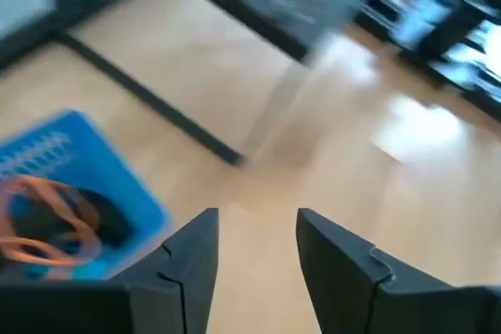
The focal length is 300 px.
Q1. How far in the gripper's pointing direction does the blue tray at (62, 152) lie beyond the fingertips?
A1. 13.2 cm

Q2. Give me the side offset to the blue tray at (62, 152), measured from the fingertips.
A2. 14.4 cm to the left

